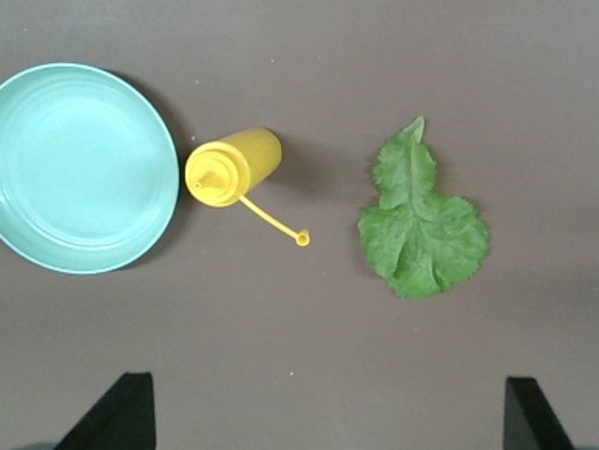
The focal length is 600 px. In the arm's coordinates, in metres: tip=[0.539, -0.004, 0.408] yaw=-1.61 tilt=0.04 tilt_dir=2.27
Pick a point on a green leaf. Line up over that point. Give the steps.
Green leaf: at (423, 238)
Where the gripper would land: (372, 174)
Error right in the picture: about 0.048 m
Error up in the picture: about -0.061 m
Picture right, in the arm's axes = (cos(yaw), sin(yaw)) = (cos(-1.61), sin(-1.61)) = (-0.039, -0.999)
Picture up, in the arm's axes = (-sin(yaw), cos(yaw)) = (0.999, -0.039)
Move = error right * picture right + error up * picture up = 0.048 * (-0.039, -0.999) + (-0.061) * (0.999, -0.039) = (-0.063, -0.046) m
Target = tip + move = (0.539, -0.004) + (-0.063, -0.046) = (0.476, -0.050) m
Distance to move = sqrt((-0.063)^2 + (-0.046)^2) = 0.078 m
Lined up before the move (within 0.02 m)? 0.078 >= 0.02, so no
